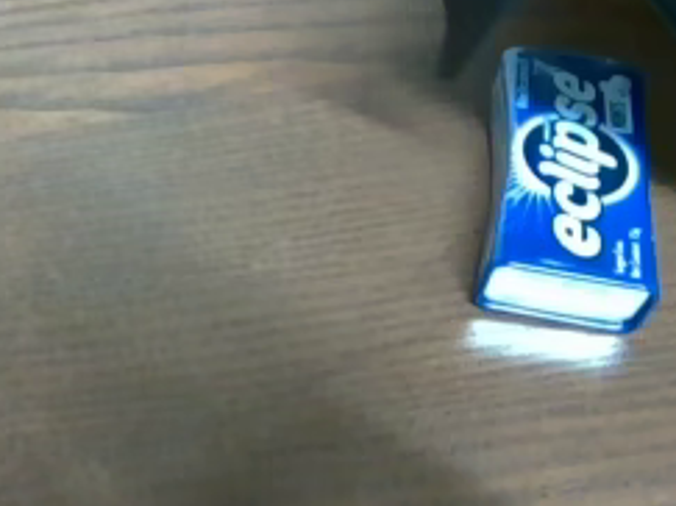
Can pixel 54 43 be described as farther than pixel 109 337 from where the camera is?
Yes

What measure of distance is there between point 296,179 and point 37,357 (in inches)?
3.58

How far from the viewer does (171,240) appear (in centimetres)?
25.1

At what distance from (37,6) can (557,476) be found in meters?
0.227

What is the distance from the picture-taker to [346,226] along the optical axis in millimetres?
257

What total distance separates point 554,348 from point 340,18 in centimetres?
13.8

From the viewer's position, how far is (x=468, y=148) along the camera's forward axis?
0.911 feet

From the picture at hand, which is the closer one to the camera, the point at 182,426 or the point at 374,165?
the point at 182,426

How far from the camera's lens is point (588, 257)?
22.6 cm

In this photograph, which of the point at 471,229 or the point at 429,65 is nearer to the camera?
the point at 471,229

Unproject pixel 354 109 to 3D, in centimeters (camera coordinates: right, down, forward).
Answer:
(0.4, -4.4, 28.5)

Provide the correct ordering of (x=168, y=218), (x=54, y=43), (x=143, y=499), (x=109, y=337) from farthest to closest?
(x=54, y=43), (x=168, y=218), (x=109, y=337), (x=143, y=499)

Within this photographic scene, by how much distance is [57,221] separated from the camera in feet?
0.827

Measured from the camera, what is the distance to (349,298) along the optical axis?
243mm

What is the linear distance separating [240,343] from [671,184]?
13.3 centimetres

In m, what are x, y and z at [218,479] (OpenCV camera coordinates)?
(-0.028, 0.053, 0.210)

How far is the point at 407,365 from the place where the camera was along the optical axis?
23.2 cm

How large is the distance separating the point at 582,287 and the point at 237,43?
142 millimetres

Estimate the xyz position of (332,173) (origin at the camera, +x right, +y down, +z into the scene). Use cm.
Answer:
(-0.3, -2.3, 26.9)

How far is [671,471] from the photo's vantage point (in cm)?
22.2

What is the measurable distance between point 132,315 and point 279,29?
122mm

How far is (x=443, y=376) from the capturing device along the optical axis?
0.231m

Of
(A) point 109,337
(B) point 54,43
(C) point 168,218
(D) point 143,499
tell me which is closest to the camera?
(D) point 143,499
